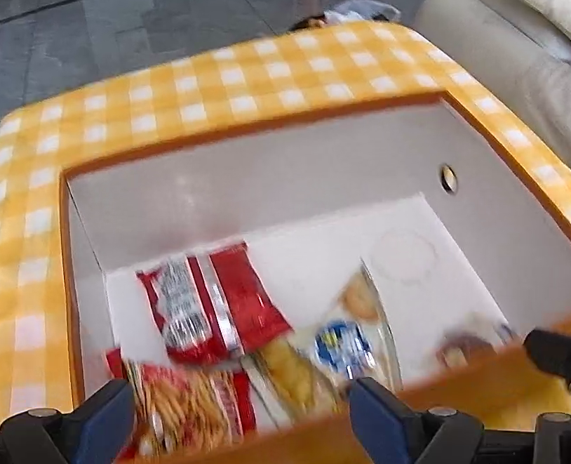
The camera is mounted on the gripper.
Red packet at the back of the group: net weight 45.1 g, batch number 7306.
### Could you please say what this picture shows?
It shows an open, pale-sided box with a few colourful packets inside, seen from above with dark gripper parts along the bottom edge.

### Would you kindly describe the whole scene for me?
A large open box with whitish inner walls and a brown rim sits on a yellow and white checked surface. Several packets, some red and some clear or yellowish, lie inside it, mostly towards the near side. Dark gripper parts show at the bottom of the view, and a grey floor is visible at the top left.

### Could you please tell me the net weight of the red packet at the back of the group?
45.1 g

### Which is the more distant of the spot at (215,304) and the point at (431,218)?
the point at (431,218)

### Please report the distance between the lens and the red-orange stick-snack bag at (186,406).
26.6 cm

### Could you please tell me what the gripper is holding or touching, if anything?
The gripper does not appear to be holding anything.

### Depth estimate for the yellow checked table at (239,83), please.
57.9 cm

